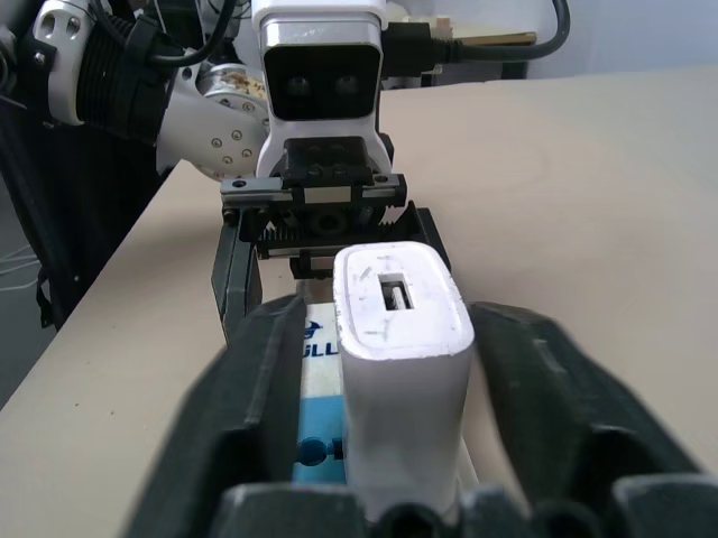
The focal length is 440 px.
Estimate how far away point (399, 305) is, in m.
0.091
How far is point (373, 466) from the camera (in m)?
0.092
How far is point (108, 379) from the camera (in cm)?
20.2
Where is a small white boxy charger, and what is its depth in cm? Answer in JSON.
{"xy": [405, 331], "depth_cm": 8.3}
